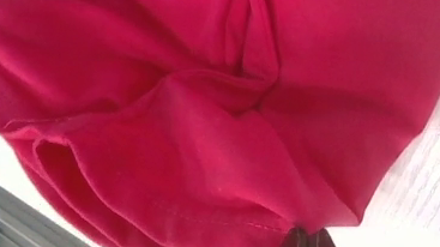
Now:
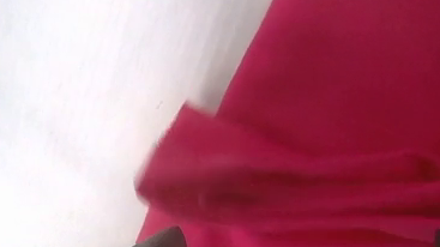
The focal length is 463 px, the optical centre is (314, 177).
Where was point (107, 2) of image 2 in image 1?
out of view
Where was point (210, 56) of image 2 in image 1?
out of view
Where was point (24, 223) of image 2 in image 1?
out of view
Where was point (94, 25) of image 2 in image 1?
out of view
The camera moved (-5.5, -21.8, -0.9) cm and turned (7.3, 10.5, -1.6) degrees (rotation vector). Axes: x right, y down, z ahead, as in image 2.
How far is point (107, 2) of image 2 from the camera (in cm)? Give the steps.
Same point in image 1: out of view, so can't triangulate
Depth by eye: about 18.8 cm
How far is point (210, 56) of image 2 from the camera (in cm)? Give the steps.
Same point in image 1: out of view, so can't triangulate
Depth by eye: about 18.2 cm
